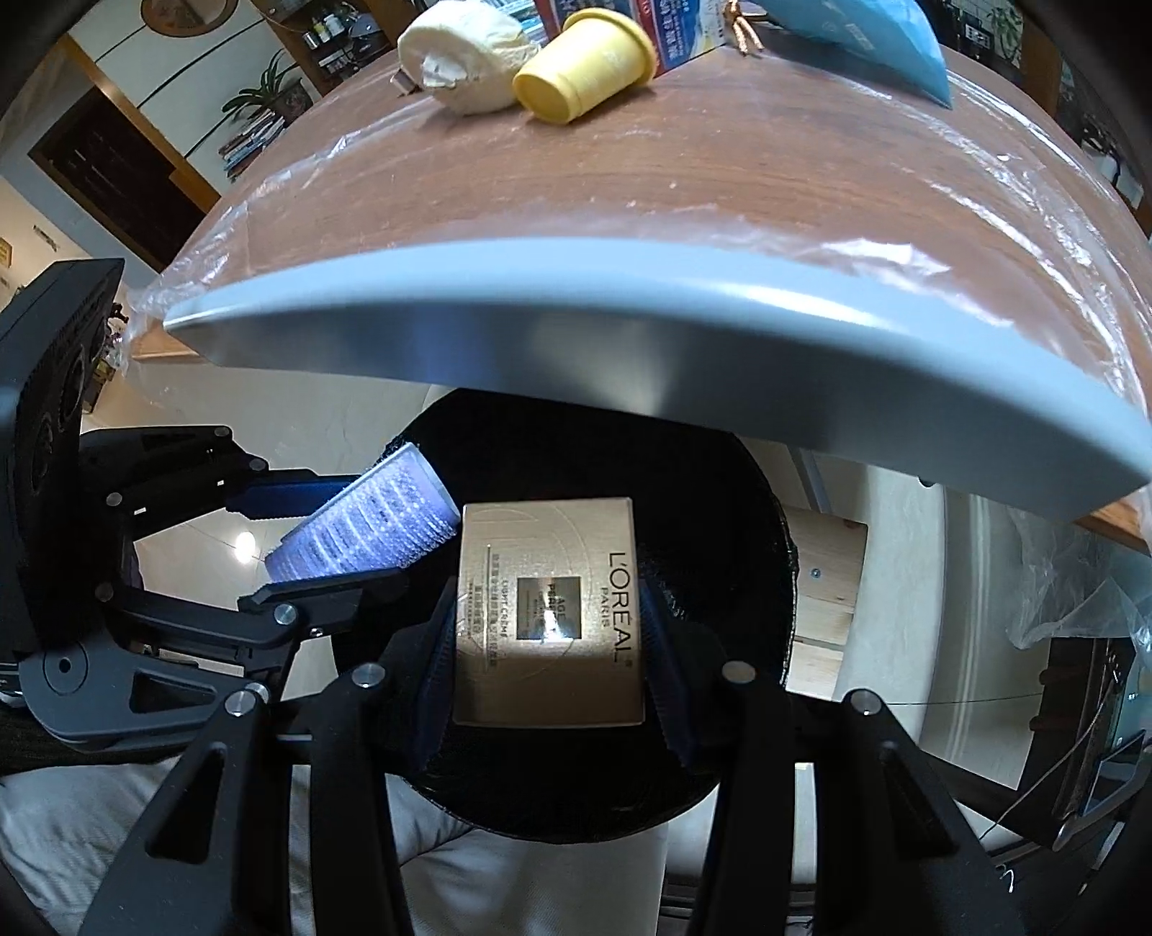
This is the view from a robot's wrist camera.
Operator: Which border of the image, left or right, is farther from the wooden board at x=829, y=544?
1. left
2. right
Robot: 1
Operator: Suppose a toy car drives from the wooden board at x=829, y=544 straight to the photo's right side. Does it have to cross the middle of the photo?
1. yes
2. no
Robot: 2
